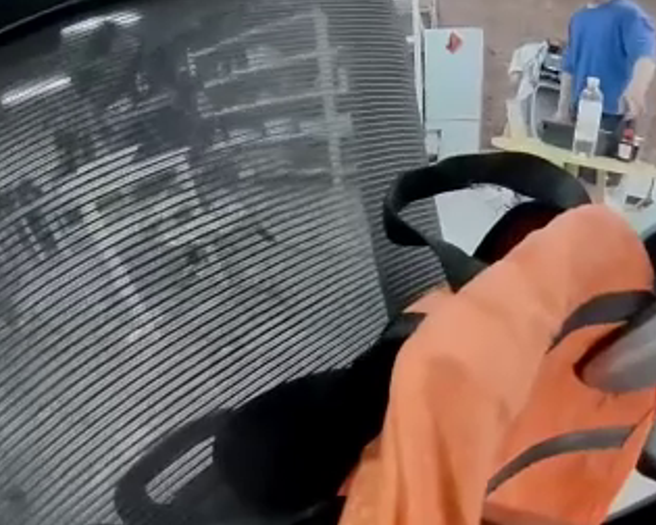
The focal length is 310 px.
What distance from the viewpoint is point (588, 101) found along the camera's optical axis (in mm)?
713

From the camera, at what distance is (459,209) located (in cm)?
261.0

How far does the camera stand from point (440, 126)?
3.001m

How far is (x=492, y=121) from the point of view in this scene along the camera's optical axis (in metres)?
3.151

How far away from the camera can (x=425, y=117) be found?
3.027m

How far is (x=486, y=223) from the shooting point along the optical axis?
7.549 feet

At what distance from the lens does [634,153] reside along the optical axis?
0.773m

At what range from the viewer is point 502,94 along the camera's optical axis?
9.803 ft

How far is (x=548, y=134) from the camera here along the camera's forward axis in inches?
40.98

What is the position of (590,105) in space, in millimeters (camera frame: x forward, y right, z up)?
(711, 714, 501)
